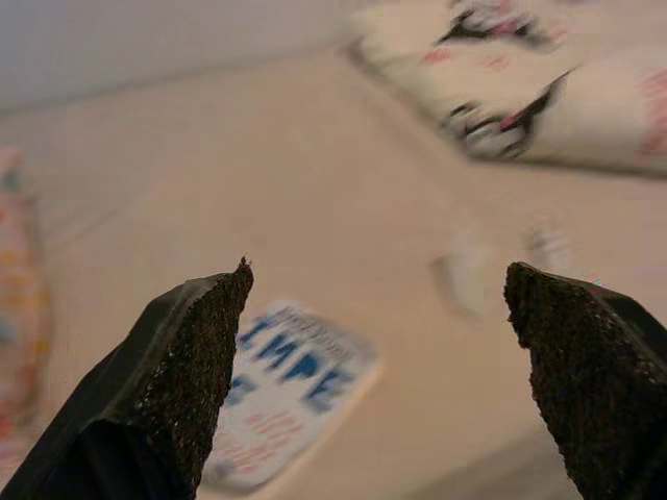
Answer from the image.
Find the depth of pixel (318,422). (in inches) 13.9
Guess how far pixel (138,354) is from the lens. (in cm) 6.6
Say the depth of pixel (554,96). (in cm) 54.1
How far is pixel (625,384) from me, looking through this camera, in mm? 65
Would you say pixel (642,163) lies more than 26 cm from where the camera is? yes
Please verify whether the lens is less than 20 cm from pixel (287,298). no
